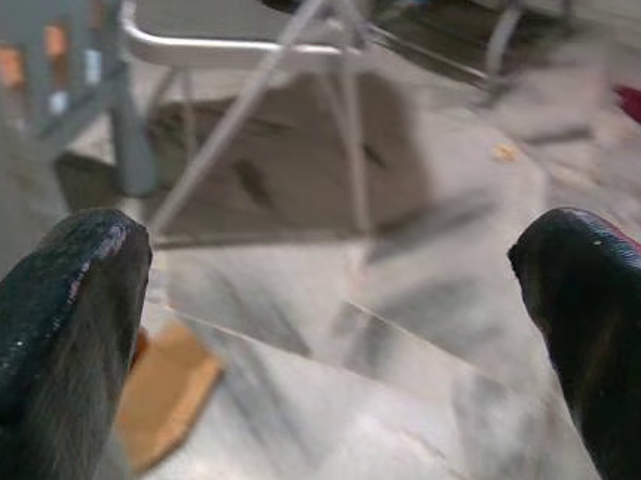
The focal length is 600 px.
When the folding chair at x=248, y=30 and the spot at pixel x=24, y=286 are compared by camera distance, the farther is the folding chair at x=248, y=30.
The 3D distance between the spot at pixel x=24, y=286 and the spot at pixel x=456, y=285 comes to 1.089 meters.
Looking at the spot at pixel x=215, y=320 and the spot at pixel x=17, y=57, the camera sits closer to the spot at pixel x=17, y=57.
